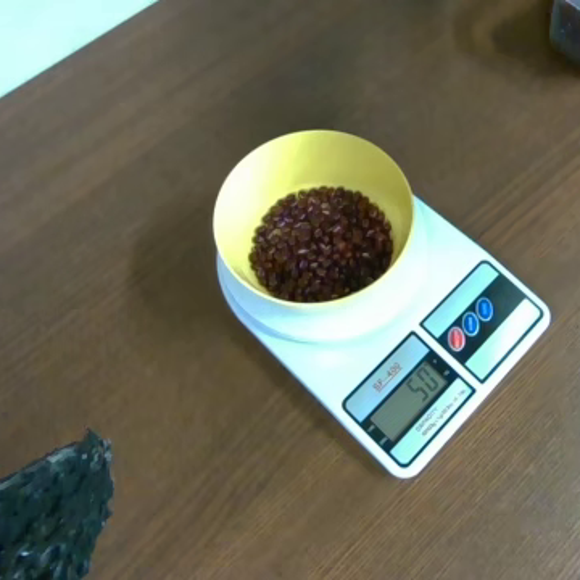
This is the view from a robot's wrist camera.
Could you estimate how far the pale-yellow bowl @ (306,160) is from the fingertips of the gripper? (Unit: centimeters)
about 28.1 cm
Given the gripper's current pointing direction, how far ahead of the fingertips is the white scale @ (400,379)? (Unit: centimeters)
about 20.3 cm
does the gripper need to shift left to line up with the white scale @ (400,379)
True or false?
false
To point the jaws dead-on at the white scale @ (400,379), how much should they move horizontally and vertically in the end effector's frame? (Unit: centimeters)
2.6 cm right and 12.4 cm down
